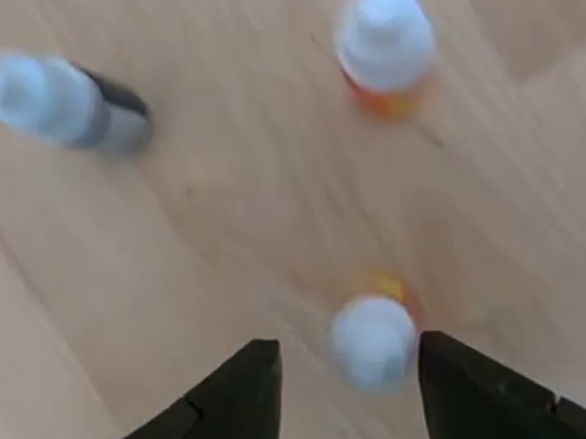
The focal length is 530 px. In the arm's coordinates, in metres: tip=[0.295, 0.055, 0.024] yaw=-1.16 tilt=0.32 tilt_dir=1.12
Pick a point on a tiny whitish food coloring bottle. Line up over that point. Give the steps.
Tiny whitish food coloring bottle: pixel (47, 98)
Spot straight below the gripper: (350, 349)
Offset right in the picture ≈ -0.057 m
Offset up in the picture ≈ 0.050 m
Picture right, in the arm's axes = (cos(yaw), sin(yaw)) = (cos(-1.16), sin(-1.16)) = (0.399, -0.917)
Picture up, in the arm's axes = (-sin(yaw), cos(yaw)) = (0.917, 0.399)
Move = offset right × picture right + offset up × picture up = -0.057 × (0.399, -0.917) + 0.050 × (0.917, 0.399) = (0.023, 0.072) m
New position = tip + move = (0.295, 0.055) + (0.023, 0.072) = (0.318, 0.127) m
Length of the move = √(0.023² + 0.072²) = 0.076 m
Lined up before moving (within 0.02 m)? 0.076 ≥ 0.02, so no
